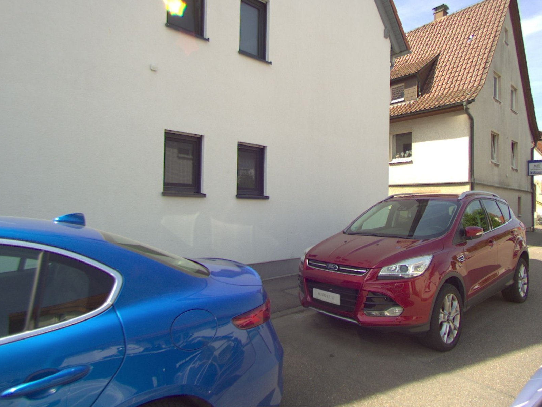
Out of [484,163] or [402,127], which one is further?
[402,127]

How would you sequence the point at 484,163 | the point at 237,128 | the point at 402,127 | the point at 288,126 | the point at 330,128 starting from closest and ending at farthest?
1. the point at 237,128
2. the point at 288,126
3. the point at 330,128
4. the point at 484,163
5. the point at 402,127

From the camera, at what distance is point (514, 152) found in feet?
54.9

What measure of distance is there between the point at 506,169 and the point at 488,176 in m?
2.21

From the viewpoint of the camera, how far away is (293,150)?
22.8ft

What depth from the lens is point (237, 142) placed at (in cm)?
611

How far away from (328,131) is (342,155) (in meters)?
0.70

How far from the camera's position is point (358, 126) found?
834 centimetres

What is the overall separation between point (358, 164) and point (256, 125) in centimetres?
317

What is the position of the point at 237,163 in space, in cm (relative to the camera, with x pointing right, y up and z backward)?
(-62, 72, -628)

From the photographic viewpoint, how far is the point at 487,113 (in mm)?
13651

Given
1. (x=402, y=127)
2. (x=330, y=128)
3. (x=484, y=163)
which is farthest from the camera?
(x=402, y=127)

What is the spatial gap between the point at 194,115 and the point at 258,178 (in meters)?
1.74

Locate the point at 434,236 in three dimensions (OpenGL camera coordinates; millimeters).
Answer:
(1860, -365, -3774)

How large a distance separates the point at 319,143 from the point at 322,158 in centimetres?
34

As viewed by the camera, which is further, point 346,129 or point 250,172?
point 346,129

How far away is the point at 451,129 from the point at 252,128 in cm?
1021

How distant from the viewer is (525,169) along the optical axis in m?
17.0

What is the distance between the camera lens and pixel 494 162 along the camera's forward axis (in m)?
14.1

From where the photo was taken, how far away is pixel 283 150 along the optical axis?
6.80m

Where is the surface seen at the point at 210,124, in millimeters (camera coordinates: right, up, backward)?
(-1041, 1297, -5761)

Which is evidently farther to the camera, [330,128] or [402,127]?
[402,127]

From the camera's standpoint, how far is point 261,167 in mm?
6587
